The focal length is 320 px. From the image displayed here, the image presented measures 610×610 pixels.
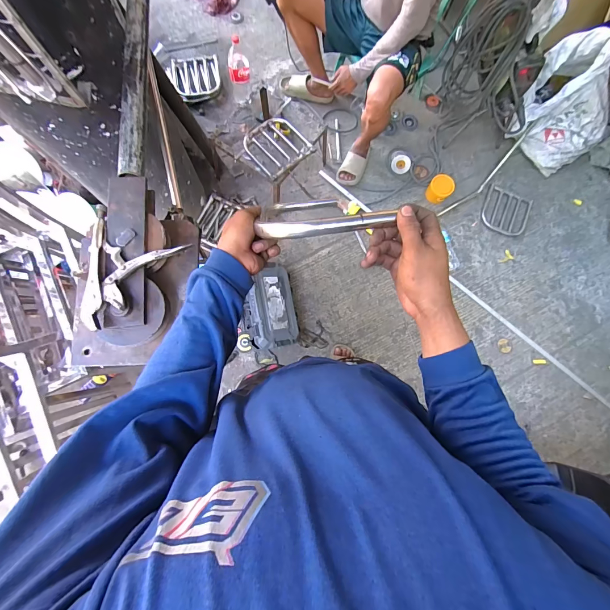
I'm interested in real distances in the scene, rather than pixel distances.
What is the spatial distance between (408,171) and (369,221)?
4.803 feet

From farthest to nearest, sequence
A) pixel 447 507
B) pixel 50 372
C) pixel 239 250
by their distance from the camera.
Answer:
pixel 50 372 → pixel 239 250 → pixel 447 507

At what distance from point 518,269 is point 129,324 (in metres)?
1.78

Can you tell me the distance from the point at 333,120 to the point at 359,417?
184.2 centimetres

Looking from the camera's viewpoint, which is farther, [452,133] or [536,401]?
[452,133]

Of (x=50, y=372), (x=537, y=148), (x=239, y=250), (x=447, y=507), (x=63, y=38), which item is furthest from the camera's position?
(x=537, y=148)

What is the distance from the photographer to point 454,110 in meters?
1.66

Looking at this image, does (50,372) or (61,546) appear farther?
(50,372)

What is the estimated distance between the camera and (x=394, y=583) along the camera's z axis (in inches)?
6.11

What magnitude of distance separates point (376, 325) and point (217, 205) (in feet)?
3.15

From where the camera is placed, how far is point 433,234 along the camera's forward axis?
1.280 ft

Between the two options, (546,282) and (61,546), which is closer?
(61,546)

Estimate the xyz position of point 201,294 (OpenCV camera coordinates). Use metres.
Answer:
(-0.135, -0.014, 0.415)

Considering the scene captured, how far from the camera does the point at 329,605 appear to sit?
0.15m

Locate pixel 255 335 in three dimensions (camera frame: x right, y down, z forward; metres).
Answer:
(-0.207, 0.130, 1.333)

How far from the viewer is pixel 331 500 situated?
20.3cm

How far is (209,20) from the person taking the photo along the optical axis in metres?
1.81

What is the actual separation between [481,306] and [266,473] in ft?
5.42

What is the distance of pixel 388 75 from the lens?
3.792 ft

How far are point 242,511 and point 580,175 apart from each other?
230.4 centimetres

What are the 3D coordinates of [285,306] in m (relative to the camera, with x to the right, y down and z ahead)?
(-0.088, 0.009, 1.421)

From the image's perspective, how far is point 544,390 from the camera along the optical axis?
1527mm

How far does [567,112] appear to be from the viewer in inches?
62.43
